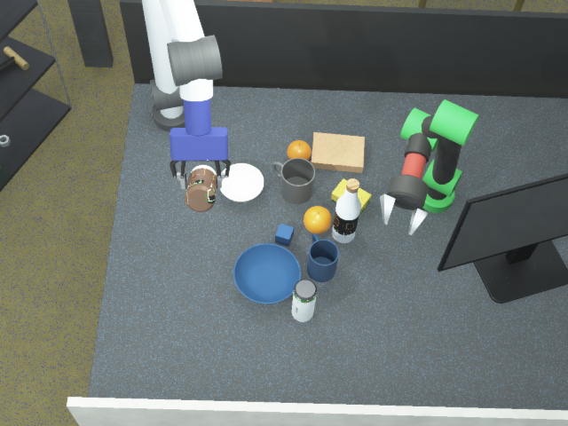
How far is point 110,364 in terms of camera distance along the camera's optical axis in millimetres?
1847

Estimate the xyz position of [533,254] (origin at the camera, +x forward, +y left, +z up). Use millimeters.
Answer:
(2024, -638, -105)

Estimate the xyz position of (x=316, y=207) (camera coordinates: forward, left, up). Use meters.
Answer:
(2.017, -0.082, 0.015)

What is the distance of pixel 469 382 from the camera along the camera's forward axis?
6.080 ft

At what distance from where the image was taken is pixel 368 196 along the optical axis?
6.785 ft

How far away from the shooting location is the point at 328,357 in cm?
187.3

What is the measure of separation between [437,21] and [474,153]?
372 millimetres

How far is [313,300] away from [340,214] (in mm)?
233

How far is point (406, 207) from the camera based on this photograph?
5.604 feet

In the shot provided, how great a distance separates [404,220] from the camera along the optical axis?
81.71 inches

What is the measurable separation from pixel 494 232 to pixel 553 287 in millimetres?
316

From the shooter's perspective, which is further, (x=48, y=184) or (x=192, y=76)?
(x=48, y=184)

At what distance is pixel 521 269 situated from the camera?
200.1 centimetres

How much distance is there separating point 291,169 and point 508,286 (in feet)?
2.06

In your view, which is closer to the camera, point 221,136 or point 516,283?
point 221,136

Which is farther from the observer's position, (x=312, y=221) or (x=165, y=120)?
(x=165, y=120)

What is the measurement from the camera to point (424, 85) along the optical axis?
2.35 metres
